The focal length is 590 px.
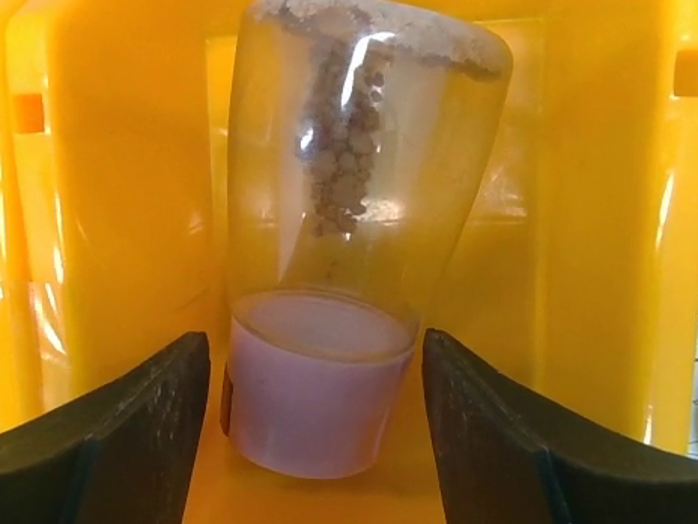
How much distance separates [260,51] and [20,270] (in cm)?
6.6

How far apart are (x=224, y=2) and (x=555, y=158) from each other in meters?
0.09

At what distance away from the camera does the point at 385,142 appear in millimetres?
125

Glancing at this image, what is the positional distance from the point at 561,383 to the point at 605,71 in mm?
80

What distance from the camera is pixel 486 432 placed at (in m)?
0.08

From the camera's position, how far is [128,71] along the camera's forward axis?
128mm

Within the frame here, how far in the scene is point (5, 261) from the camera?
109mm

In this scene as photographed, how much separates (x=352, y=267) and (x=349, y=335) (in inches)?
0.59

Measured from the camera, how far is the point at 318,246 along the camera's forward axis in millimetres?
130

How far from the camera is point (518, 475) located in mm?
62

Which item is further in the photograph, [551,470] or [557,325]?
[557,325]

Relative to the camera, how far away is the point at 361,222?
0.13 metres

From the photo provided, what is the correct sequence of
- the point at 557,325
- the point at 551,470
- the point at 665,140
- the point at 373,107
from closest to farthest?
the point at 551,470 → the point at 665,140 → the point at 373,107 → the point at 557,325

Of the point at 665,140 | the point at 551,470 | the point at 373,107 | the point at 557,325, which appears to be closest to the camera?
the point at 551,470

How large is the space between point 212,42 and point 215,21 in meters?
0.01

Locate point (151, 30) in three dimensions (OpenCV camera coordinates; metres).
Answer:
(-0.046, -0.054, 0.136)

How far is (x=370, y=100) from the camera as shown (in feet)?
0.40

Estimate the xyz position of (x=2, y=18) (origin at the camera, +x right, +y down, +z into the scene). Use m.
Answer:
(-0.063, -0.044, 0.103)

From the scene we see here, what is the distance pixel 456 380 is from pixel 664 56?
0.06m

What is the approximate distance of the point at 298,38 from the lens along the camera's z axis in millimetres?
120

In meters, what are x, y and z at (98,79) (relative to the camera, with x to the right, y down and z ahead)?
(-0.051, -0.037, 0.118)

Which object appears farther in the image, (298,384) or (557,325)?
(557,325)
